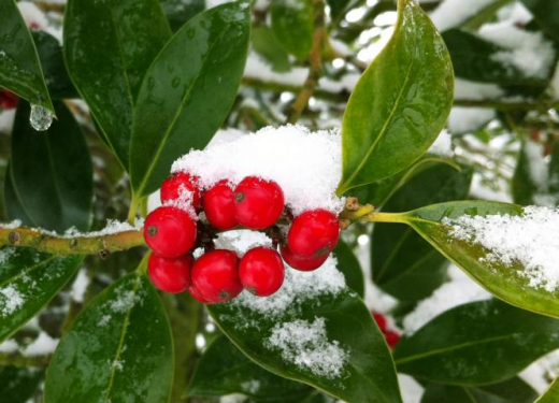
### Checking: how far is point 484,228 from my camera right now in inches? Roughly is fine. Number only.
5

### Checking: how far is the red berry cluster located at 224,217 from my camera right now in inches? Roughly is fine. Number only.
5

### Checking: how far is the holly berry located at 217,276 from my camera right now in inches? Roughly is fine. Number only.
5

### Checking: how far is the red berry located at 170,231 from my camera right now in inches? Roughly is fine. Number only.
5

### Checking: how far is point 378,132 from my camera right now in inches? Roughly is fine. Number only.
6

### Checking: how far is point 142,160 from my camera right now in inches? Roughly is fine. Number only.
7

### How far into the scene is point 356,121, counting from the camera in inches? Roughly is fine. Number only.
6

